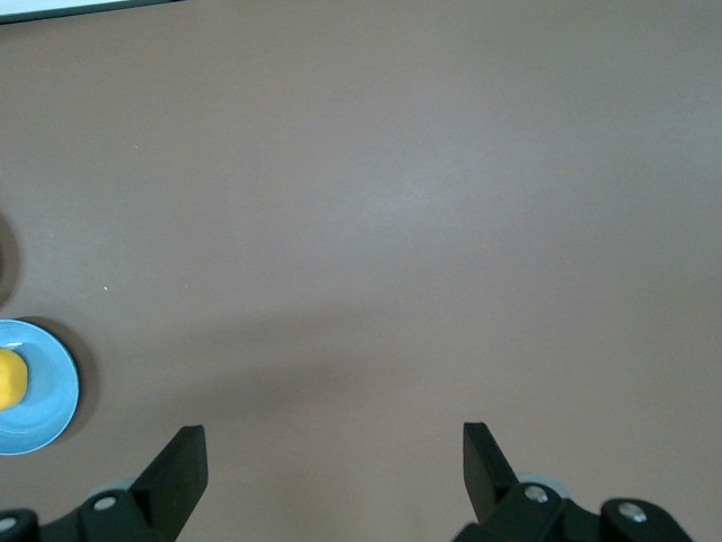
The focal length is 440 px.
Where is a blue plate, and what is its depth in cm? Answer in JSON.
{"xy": [47, 398], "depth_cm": 63.8}
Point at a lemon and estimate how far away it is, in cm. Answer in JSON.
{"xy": [9, 378], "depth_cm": 59.2}
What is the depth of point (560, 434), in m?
0.667
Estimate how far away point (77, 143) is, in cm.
62.5
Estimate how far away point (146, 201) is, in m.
0.633
